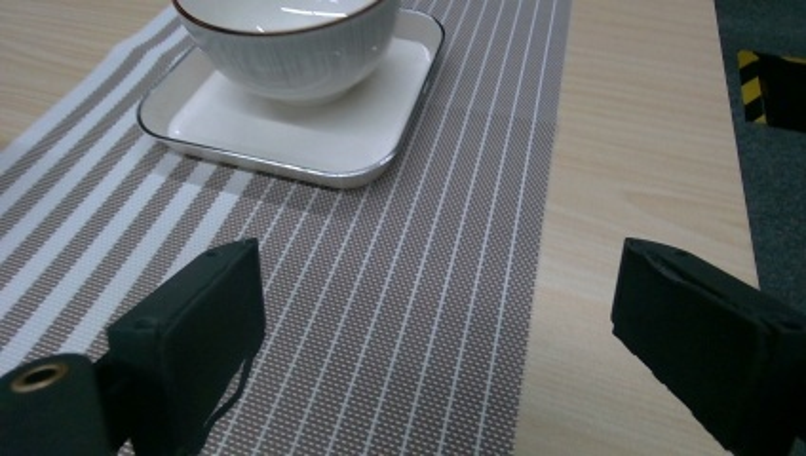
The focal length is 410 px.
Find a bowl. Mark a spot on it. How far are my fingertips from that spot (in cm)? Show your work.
Where the fingertips would meet: pixel (434, 251), depth ≈ 11.2 cm
Bowl: pixel (295, 50), depth ≈ 18.2 cm
Ahead = object depth - fingertip depth = 18.2 - 11.2 = 7.0 cm
Right of the fingertips ≈ -5.6 cm
Down from the fingertips ≈ -8.5 cm
Straight-line distance = √(ahead² + right² + down²) = √(7.0² + (-5.6)² + (-8.5)²) = 12.4 cm
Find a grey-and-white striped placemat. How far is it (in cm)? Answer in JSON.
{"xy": [398, 257], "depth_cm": 19.2}
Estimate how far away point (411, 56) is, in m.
0.275
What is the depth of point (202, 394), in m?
0.069
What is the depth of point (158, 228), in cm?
20.4
